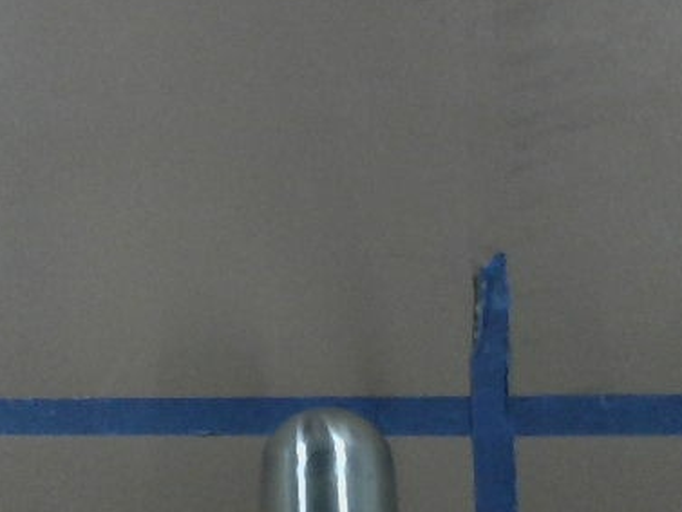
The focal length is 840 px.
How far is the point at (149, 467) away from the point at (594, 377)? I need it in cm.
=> 11
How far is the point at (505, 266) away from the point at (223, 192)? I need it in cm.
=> 8
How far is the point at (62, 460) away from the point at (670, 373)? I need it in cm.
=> 15
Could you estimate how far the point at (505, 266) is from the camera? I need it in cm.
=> 22
